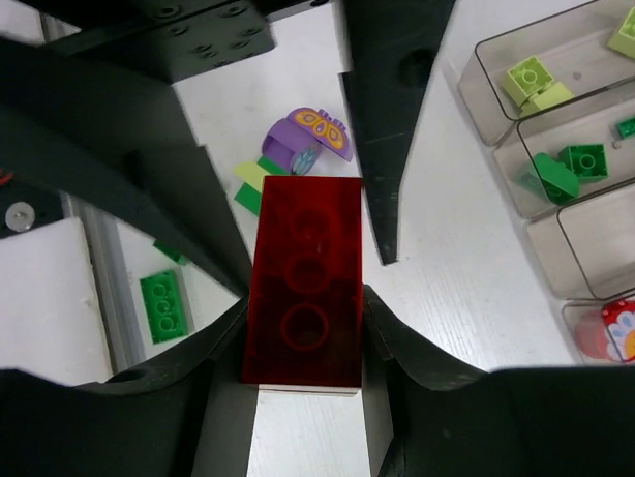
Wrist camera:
Q1. Where along the depth axis is the red lego at (307, 292), counting from the camera?
A1. About 11.7 cm

Q2. how about the boxes at (478, 85), is it farther than 20 cm from the camera
A2. Yes

Q3. Is pixel (269, 110) at less than 20 cm from the camera?
A3. No

Q4. Let me know the depth of pixel (415, 57).
A4. About 8.2 cm

